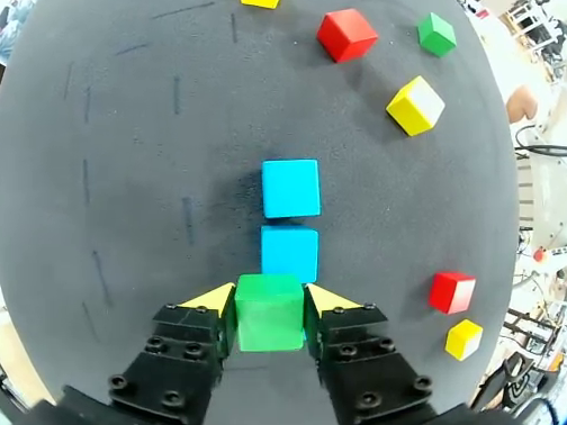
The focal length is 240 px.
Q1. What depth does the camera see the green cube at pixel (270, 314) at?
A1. 9.9 centimetres.

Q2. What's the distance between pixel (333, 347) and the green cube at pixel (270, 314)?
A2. 3.8 centimetres.

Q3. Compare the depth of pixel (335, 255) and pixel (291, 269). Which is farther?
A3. Pixel (335, 255).

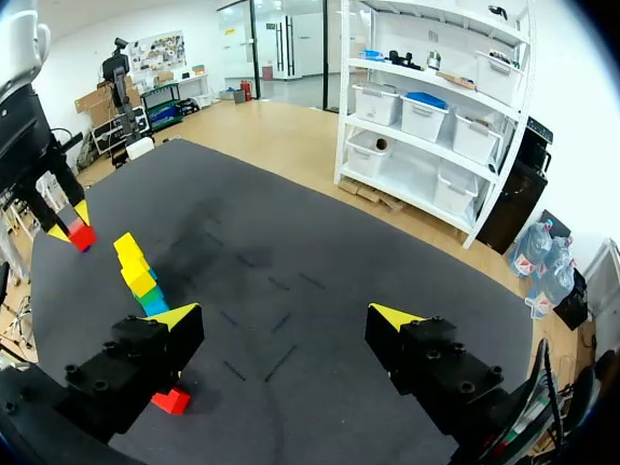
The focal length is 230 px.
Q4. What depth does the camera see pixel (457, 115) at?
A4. 93.4 centimetres.

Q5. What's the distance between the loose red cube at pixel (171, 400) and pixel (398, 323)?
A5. 24.3 centimetres.

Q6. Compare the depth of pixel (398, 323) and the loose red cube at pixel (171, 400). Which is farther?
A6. The loose red cube at pixel (171, 400).

